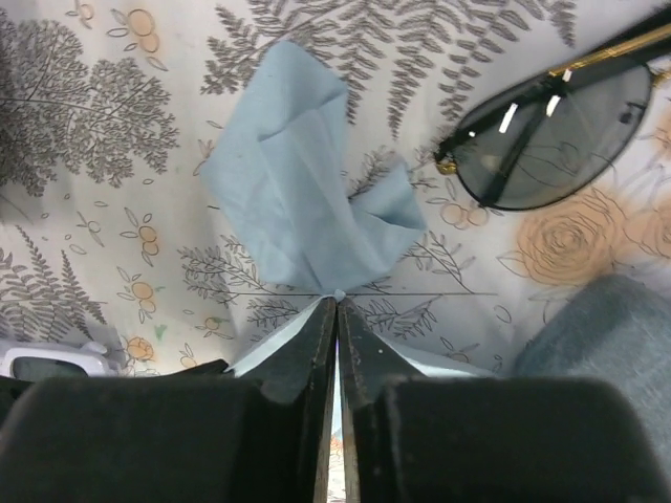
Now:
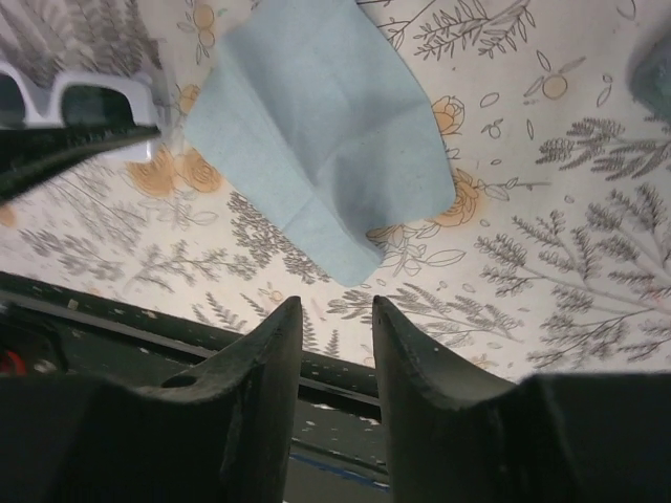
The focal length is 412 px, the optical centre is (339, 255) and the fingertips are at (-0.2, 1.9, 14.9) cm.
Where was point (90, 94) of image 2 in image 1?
[41, 362]
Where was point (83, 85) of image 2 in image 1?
[31, 356]
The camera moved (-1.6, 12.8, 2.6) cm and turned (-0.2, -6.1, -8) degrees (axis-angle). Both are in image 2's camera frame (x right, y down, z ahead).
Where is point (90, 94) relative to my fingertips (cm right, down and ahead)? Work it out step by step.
Match in image 1: (41, 362)
Lens distortion: small
With the camera's turn undone = (41, 362) rotated by (0.2, 6.1, 8) degrees = (93, 317)
Parallax in y = 317 - 94 = 223 px
Pixels from centre = 317 - 255 = 62 px
Depth = (focal length * move down - pixels from centre * move ahead) / parallax = (412 * 12.8 - 62 * 2.6) / 223 = (5273.6 - 161.2) / 223 = 5112.4 / 223 = 22.9 cm
Right of the camera ~ -14.0 cm
Down from the camera ~ -9.1 cm
From the fingertips = (right, down, depth) - fingertips = (-14.0, -9.1, 22.9) - (-0.2, 1.9, 14.9) = (-13.8, -11.0, 8.0) cm
If I closed now, would that point be between the fingertips? no
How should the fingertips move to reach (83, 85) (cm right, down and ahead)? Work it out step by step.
Match in image 1: (31, 356)
Lens distortion: small
With the camera's turn undone = (31, 356) rotated by (0.2, 6.1, 8) degrees = (85, 310)
Parallax in y = 310 - 85 = 225 px
Pixels from centre = 310 - 255 = 55 px
Depth = (focal length * move down - pixels from centre * move ahead) / parallax = (412 * 12.8 - 55 * 2.6) / 225 = (5273.6 - 143) / 225 = 5130.6 / 225 = 22.8 cm
Right of the camera ~ -14.4 cm
Down from the camera ~ -9.6 cm
From the fingertips = (right, down, depth) - fingertips = (-14.4, -9.6, 22.8) - (-0.2, 1.9, 14.9) = (-14.2, -11.5, 7.9) cm
If I closed now, would that point be between the fingertips? no
